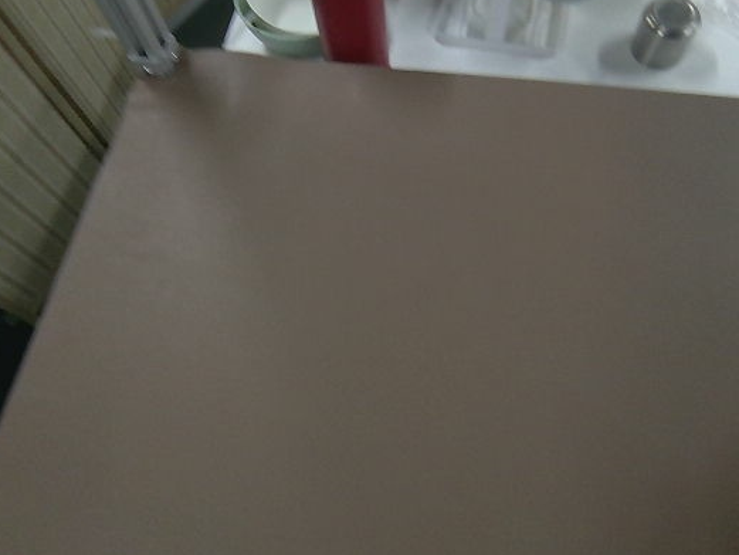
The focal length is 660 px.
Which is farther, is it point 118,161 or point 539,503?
point 118,161

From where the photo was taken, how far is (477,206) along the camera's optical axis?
54.4 centimetres

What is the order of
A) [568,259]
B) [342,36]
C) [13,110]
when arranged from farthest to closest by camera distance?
[13,110] → [342,36] → [568,259]

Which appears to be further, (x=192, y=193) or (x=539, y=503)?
(x=192, y=193)

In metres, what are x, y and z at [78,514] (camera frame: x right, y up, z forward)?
(-0.205, -0.167, 0.480)

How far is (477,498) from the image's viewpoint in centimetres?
44.5

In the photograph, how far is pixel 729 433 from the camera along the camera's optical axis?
43.9 cm

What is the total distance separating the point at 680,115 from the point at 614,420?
0.919ft

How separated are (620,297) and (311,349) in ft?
0.78

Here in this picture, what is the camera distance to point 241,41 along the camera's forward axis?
762 mm

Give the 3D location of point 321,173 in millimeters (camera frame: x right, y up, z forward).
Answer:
(-42, 91, 580)

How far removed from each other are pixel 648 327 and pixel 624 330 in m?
0.02

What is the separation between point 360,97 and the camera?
0.62 m

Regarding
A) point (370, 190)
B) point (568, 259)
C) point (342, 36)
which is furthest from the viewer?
point (342, 36)

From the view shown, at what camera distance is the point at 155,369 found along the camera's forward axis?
520mm

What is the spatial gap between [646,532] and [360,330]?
23.9cm

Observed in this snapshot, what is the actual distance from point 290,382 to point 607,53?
0.50 m

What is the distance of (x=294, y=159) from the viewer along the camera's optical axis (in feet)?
1.94

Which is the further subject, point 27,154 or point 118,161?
point 27,154

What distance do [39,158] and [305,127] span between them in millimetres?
521

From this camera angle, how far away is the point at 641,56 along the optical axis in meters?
0.69

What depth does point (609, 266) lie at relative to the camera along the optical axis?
19.83 inches

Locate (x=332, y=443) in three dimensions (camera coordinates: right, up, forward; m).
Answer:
(-0.026, -0.118, 0.475)
